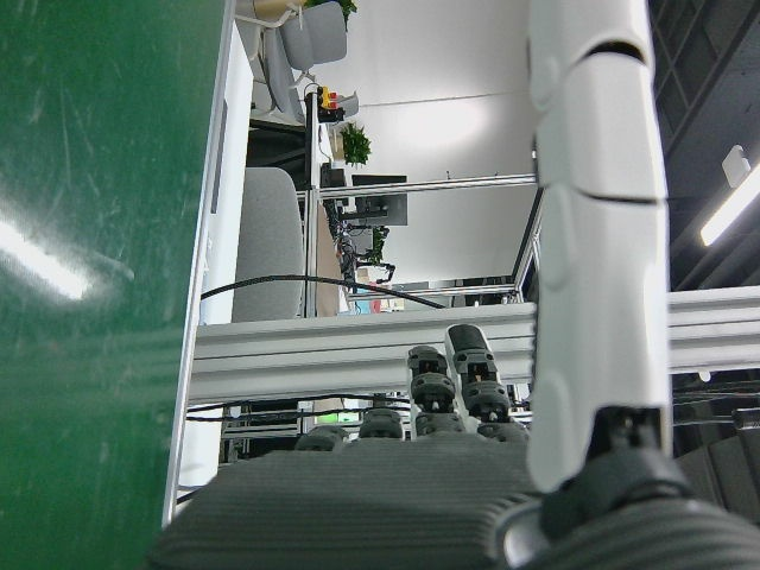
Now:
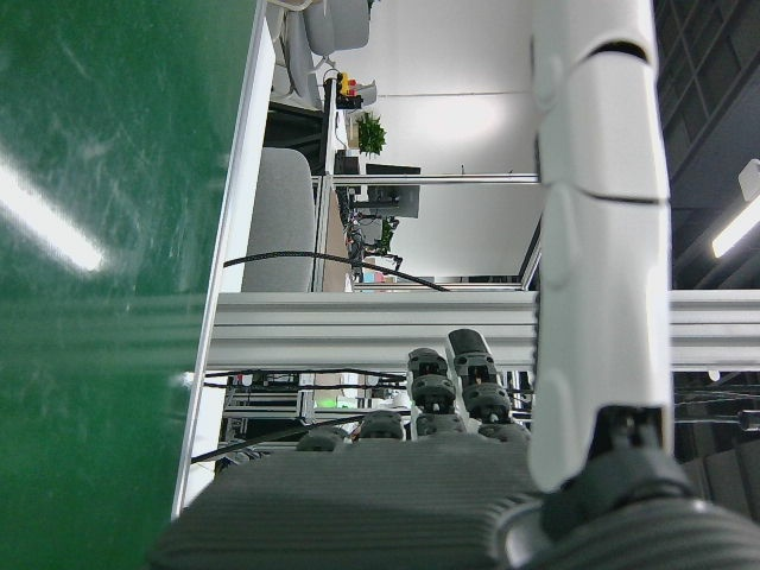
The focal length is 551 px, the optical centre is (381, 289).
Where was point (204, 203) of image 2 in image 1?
[177, 242]
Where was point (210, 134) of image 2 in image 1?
[179, 171]
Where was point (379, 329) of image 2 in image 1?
[367, 351]
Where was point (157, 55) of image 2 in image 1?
[115, 98]
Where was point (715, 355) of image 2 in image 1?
[705, 356]
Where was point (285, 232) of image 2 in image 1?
[274, 250]
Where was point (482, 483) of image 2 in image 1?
on the gripper
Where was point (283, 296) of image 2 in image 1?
[268, 324]
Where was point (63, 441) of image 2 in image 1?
[32, 511]
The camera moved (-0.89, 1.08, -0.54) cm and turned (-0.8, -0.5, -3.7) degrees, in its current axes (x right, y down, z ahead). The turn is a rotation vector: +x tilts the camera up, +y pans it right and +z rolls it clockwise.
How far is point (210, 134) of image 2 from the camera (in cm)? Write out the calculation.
Match in image 1: (179, 171)
Lens distortion: small
With the camera's turn undone = (179, 171) rotated by (0.8, 0.5, 3.7) degrees = (192, 151)
Parallax in x = 192 - 210 = -18 px
Pixels from centre = 192 - 381 = -189 px
Depth = (focal length * move right - pixels from centre * move ahead) / parallax = (551 * (-0.89) - (-189) * (-0.54)) / (-18) = (-490.39 - 102.06) / (-18) = -592.45 / (-18) = 32.9 cm
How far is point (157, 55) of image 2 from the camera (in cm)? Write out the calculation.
Match in image 1: (115, 98)
Lens distortion: small
With the camera's turn undone = (115, 98) rotated by (0.8, 0.5, 3.7) degrees = (133, 73)
Parallax in x = 133 - 157 = -24 px
Pixels from centre = 133 - 381 = -248 px
Depth = (focal length * move right - pixels from centre * move ahead) / parallax = (551 * (-0.89) - (-248) * (-0.54)) / (-24) = (-490.39 - 133.92) / (-24) = -624.31 / (-24) = 26.0 cm
